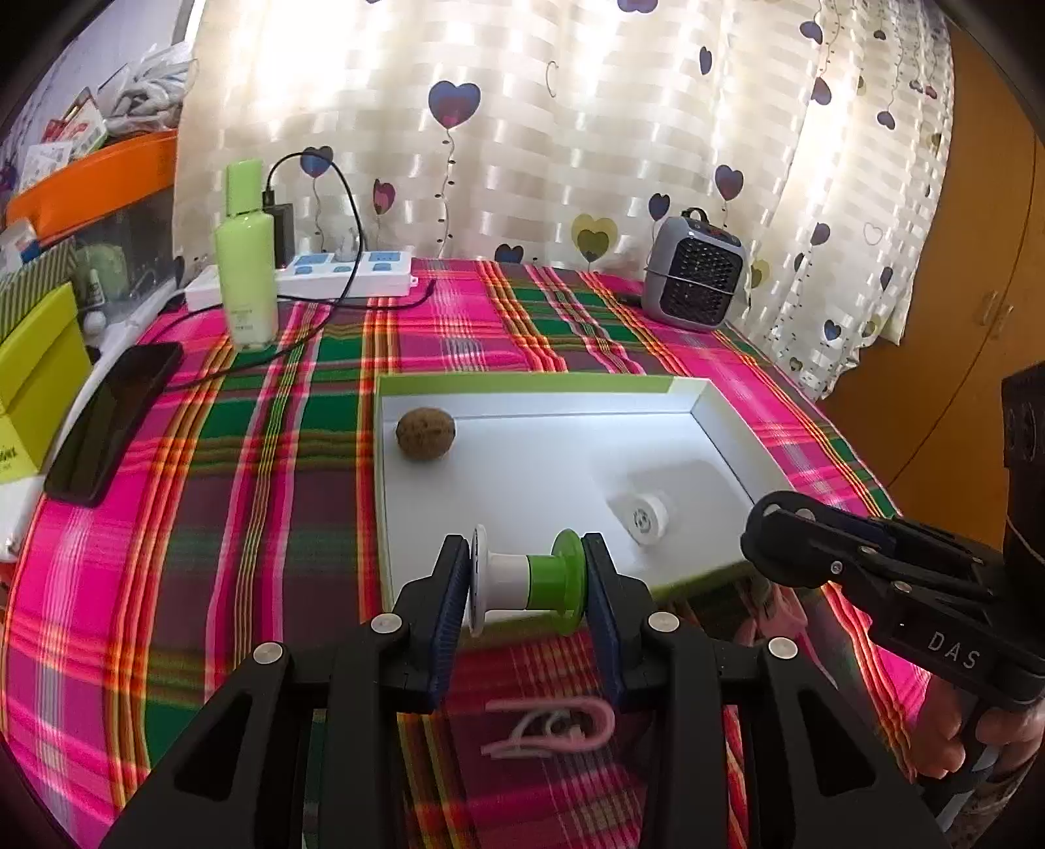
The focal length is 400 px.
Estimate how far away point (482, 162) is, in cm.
41.5
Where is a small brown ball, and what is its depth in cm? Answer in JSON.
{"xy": [425, 433], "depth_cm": 21.0}
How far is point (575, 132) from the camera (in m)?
0.423
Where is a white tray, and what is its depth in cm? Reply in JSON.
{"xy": [523, 471], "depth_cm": 23.2}
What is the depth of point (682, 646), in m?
0.068
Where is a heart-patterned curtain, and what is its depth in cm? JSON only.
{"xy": [523, 131], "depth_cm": 39.4}
